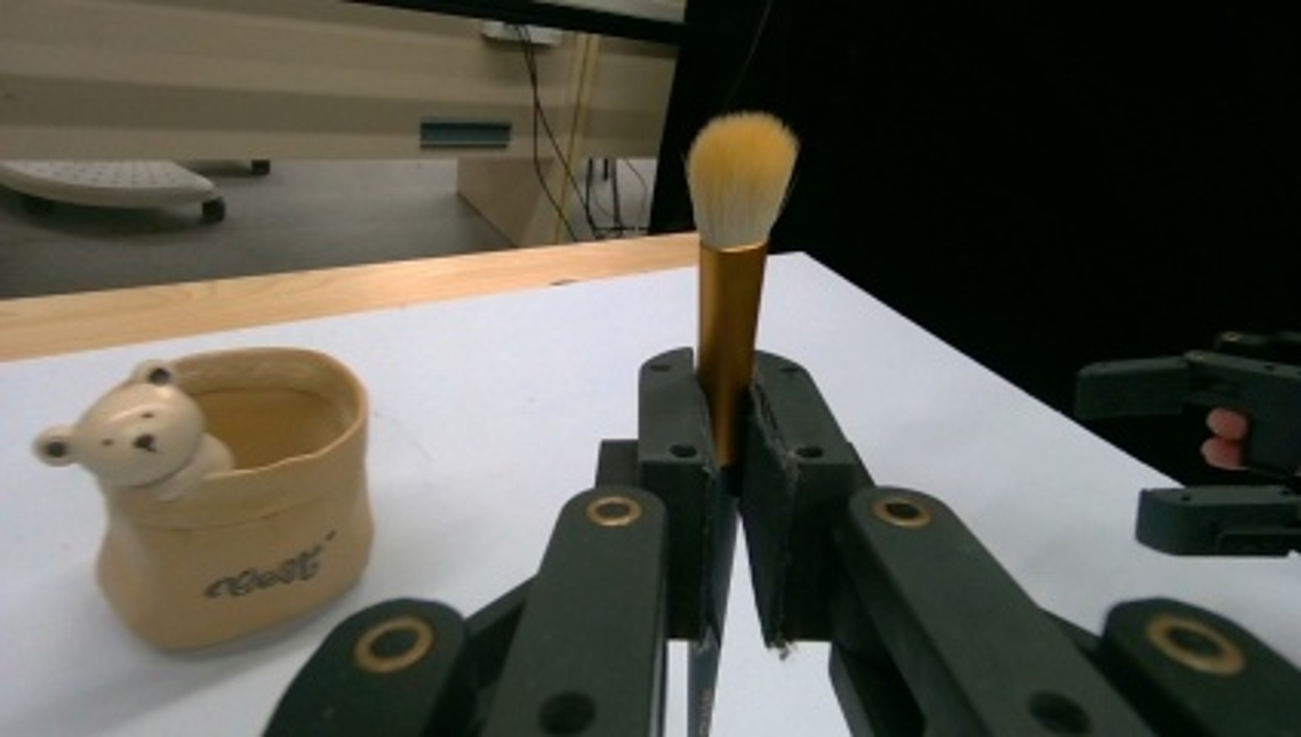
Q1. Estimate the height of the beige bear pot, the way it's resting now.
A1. Around 10.2 centimeters

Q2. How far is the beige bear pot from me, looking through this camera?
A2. Around 19.4 centimeters

